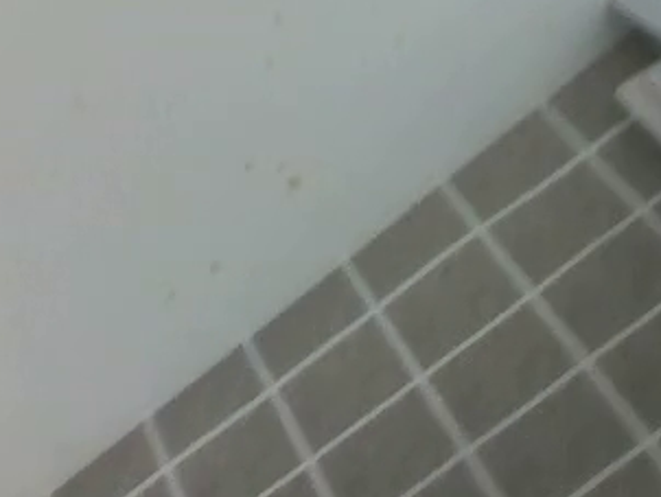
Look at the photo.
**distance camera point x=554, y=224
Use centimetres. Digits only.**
46

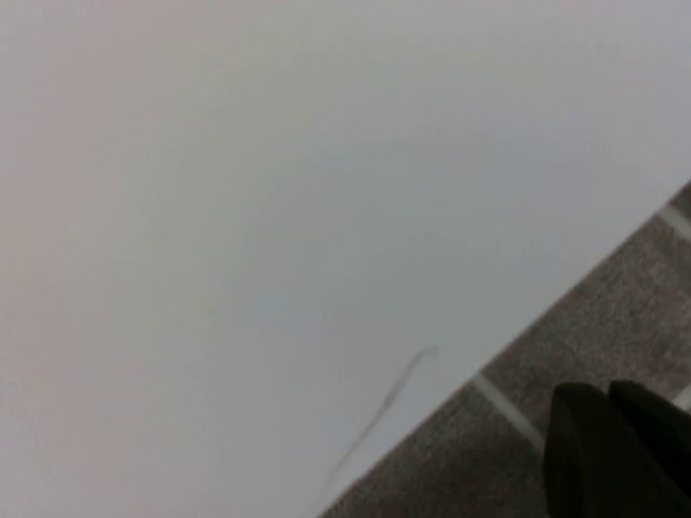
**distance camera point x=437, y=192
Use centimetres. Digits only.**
14

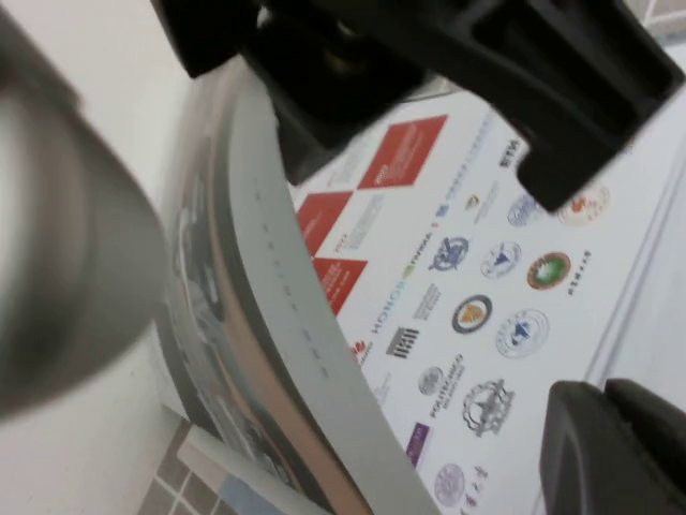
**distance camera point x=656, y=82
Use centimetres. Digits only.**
10

